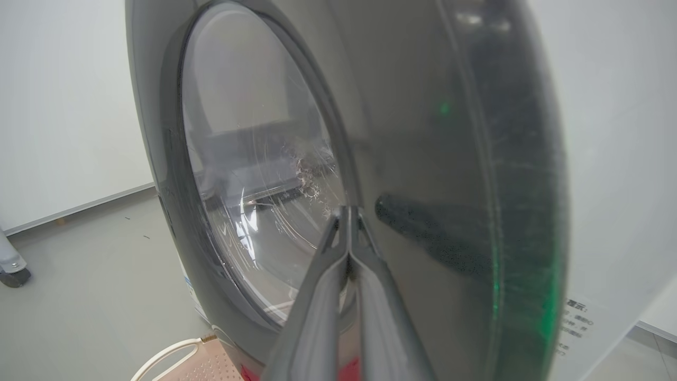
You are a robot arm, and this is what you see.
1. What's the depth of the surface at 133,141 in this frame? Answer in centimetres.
86.5 centimetres or so.
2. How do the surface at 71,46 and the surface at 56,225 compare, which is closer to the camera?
The closer one is the surface at 71,46.
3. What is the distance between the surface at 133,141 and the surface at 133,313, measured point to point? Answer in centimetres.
Approximately 58.3 centimetres.
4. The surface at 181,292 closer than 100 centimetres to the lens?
yes
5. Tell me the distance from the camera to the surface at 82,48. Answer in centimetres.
Estimated at 66.5 centimetres.
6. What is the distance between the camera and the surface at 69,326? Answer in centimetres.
55.8 centimetres from the camera.
